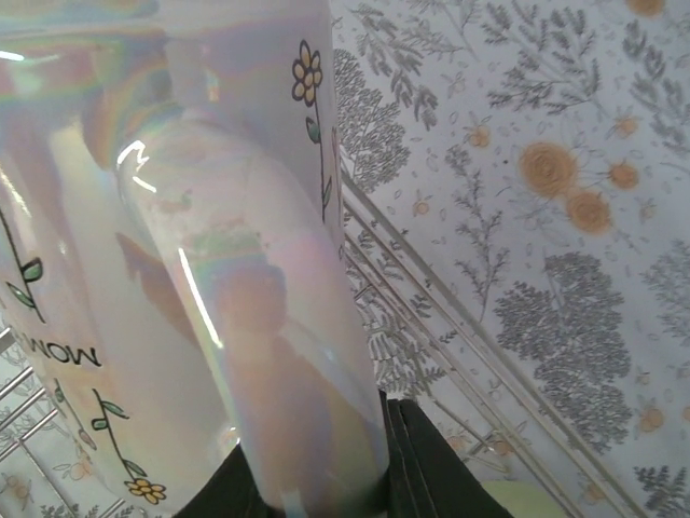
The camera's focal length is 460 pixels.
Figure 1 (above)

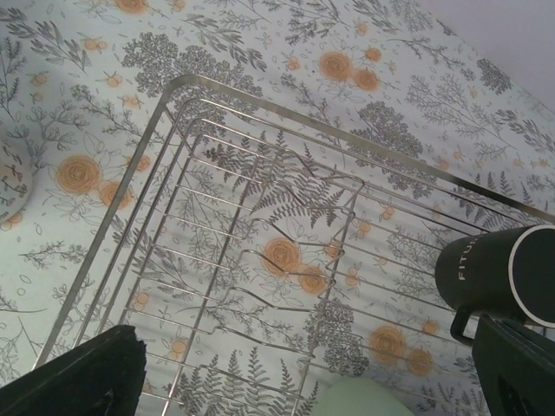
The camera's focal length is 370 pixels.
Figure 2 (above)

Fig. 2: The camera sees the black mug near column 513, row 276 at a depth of twenty-seven centimetres.
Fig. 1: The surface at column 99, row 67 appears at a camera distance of seven centimetres.
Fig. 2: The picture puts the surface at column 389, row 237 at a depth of forty-one centimetres.
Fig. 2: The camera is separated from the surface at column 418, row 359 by thirty-nine centimetres.
